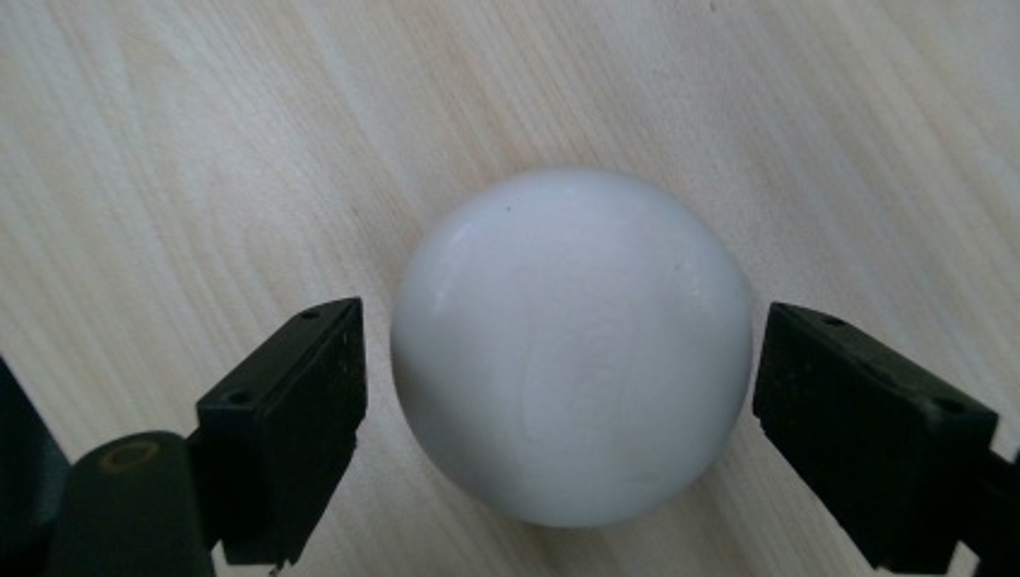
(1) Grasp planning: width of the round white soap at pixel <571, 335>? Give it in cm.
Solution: 6.3cm
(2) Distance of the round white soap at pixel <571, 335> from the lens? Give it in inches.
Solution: 3.5in
